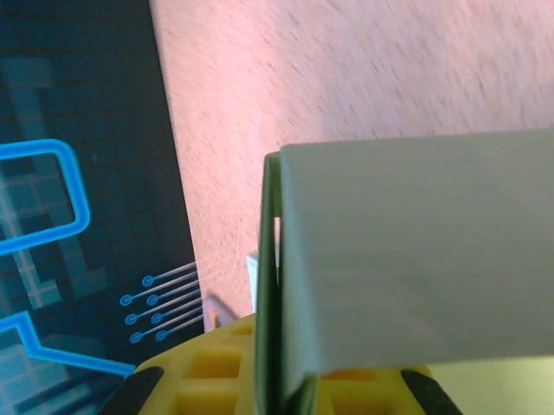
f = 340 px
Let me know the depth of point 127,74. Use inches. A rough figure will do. ~18 in
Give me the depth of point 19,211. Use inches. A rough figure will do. ~17 in
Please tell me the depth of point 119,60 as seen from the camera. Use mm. ~453 mm
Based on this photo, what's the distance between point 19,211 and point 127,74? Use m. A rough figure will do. ~0.23 m
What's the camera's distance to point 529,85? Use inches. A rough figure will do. ~7 in
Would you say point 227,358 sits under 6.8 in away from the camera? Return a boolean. True
